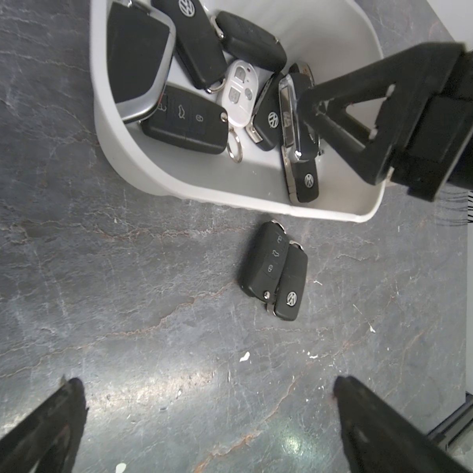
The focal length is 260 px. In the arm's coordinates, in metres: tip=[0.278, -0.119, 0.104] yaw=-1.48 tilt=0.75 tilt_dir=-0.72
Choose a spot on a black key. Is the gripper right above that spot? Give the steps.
Black key: at (187, 122)
Spot straight below the gripper: (126, 323)
Error right in the image ≈ 0.034 m
Error up in the image ≈ 0.126 m
Image right, in the arm's axes = (cos(yaw), sin(yaw)) = (cos(-1.48), sin(-1.48)) = (0.091, -0.996)
Image up, in the arm's axes = (-sin(yaw), cos(yaw)) = (0.996, 0.091)
Move = error right × image right + error up × image up = 0.034 × (0.091, -0.996) + 0.126 × (0.996, 0.091) = (0.129, -0.022) m
New position = tip + move = (0.278, -0.119) + (0.129, -0.022) = (0.407, -0.141) m
Length of the move = √(0.129² + (-0.022)²) = 0.131 m
Lined up (within 0.02 m)? 0.131 ≥ 0.02, so no
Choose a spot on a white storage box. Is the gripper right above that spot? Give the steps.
White storage box: at (324, 32)
Spot straight below the gripper: (126, 323)
Error right in the image ≈ 0.157 m
Error up in the image ≈ 0.223 m
Image right, in the arm's axes = (cos(yaw), sin(yaw)) = (cos(-1.48), sin(-1.48)) = (0.091, -0.996)
Image up, in the arm's axes = (-sin(yaw), cos(yaw)) = (0.996, 0.091)
Move = error right × image right + error up × image up = 0.157 × (0.091, -0.996) + 0.223 × (0.996, 0.091) = (0.236, -0.136) m
New position = tip + move = (0.278, -0.119) + (0.236, -0.136) = (0.514, -0.255) m
Length of the move = √(0.236² + (-0.136)²) = 0.272 m
Lined up (within 0.02 m)? 0.272 ≥ 0.02, so no
